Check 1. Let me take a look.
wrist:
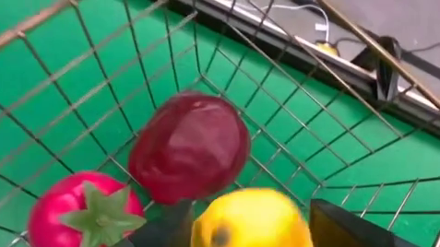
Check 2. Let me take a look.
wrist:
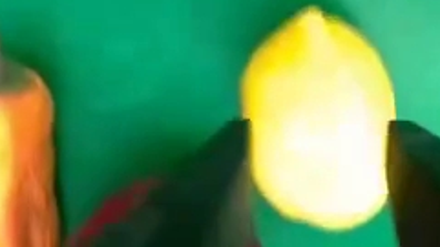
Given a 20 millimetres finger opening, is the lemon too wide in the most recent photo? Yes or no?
yes
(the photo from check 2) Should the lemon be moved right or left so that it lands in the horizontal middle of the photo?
left
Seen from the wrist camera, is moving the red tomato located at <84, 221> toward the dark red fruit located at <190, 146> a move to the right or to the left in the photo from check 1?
right
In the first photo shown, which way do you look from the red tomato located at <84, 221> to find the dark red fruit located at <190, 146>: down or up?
up
